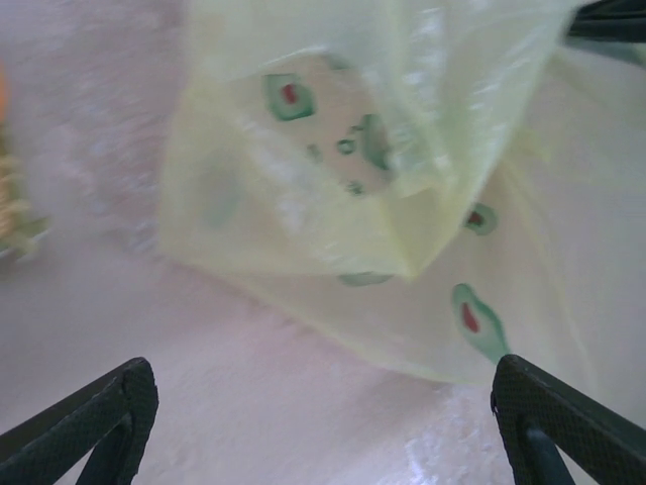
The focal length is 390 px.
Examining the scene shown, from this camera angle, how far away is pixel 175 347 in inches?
8.64

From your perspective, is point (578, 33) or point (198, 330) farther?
point (198, 330)

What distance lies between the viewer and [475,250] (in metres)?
0.338

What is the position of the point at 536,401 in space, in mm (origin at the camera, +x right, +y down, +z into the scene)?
(43, 32, 77)

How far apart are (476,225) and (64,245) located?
313mm

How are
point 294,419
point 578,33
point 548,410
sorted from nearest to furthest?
point 548,410 < point 578,33 < point 294,419

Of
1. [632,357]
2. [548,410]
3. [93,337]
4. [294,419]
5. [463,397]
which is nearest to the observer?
[548,410]

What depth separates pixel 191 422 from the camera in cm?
20.8

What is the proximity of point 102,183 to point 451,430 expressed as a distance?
277 millimetres

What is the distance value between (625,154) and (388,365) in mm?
472

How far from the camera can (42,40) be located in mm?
258

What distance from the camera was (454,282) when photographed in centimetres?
31.5

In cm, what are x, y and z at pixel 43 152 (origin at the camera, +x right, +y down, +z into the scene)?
(-16.4, -5.2, 23.2)

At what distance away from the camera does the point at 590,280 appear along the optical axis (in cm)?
38.2

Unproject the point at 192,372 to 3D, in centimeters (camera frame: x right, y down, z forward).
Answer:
(-7.1, 7.4, 21.8)

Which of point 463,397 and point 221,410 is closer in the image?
point 221,410

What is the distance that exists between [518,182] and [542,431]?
365 mm

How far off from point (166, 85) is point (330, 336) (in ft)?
0.695

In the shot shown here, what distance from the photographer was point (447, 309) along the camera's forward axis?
11.88 inches

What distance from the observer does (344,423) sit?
0.239 metres

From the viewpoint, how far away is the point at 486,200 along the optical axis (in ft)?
1.207

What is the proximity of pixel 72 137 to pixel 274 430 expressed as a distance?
21.4cm

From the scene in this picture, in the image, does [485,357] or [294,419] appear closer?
[294,419]
